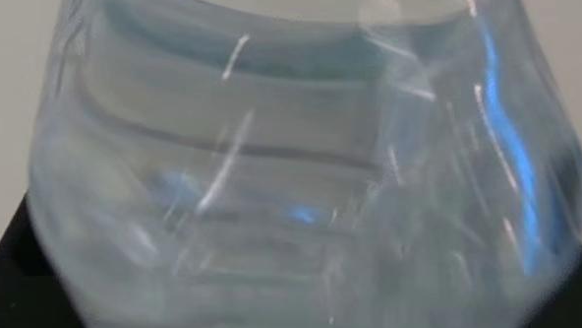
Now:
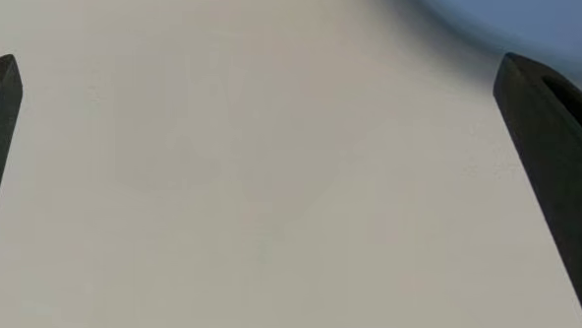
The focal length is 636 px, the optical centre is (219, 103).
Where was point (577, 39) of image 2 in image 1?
out of view
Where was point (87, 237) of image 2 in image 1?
out of view
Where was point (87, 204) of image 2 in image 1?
out of view
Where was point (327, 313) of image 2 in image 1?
out of view
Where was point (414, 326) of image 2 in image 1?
out of view
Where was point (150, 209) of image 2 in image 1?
out of view
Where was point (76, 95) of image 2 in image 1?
out of view
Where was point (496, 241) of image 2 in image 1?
out of view
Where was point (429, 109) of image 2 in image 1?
out of view
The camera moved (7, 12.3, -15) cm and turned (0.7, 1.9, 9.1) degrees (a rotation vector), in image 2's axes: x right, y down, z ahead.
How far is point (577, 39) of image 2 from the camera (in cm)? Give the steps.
Match in image 1: out of view, so can't triangulate
Depth by eye: about 33.4 cm
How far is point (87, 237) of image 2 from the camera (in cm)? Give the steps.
Match in image 1: out of view, so can't triangulate
Depth by eye: about 24.8 cm
